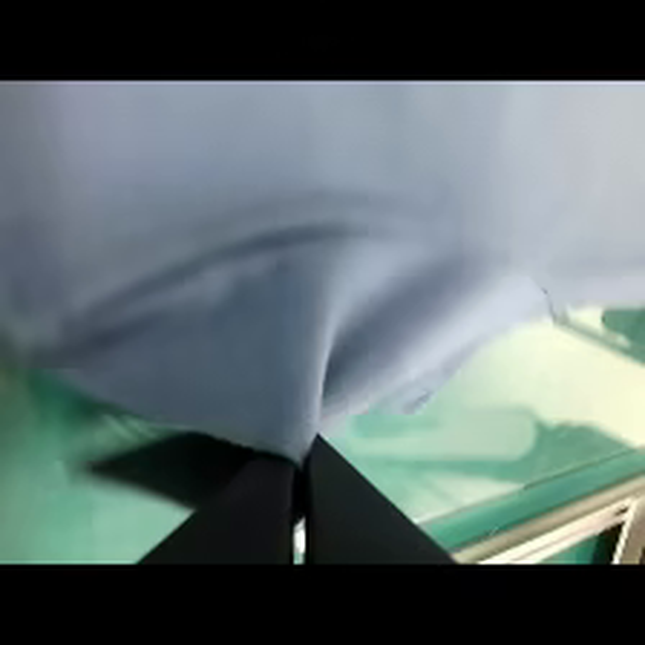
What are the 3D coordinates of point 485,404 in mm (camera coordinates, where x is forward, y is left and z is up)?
(403, -107, -41)

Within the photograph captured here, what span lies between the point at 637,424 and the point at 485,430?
0.190m

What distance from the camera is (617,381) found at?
1.606 feet

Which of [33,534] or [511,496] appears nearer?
[33,534]

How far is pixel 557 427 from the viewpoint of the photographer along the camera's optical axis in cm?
46.1

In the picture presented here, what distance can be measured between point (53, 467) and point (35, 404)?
1.09 inches

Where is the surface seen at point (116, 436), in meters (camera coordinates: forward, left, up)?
(0.255, 0.068, -0.038)

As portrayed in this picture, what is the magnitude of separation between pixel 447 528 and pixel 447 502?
0.066ft

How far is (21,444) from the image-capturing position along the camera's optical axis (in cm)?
23.9

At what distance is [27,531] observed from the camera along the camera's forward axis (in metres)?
0.253

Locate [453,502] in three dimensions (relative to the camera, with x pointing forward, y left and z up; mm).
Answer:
(418, -92, -102)

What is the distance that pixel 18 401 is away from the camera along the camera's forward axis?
0.760ft

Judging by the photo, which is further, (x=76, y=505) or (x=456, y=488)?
(x=456, y=488)

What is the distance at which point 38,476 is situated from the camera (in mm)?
248

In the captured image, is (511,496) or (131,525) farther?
(511,496)

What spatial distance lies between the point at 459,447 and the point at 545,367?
7.8 centimetres

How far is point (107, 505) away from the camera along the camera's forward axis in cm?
26.8

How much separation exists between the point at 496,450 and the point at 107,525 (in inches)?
9.85

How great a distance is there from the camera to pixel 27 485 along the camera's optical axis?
24.6cm

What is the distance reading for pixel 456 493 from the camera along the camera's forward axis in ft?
1.368

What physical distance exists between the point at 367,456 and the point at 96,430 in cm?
15.4
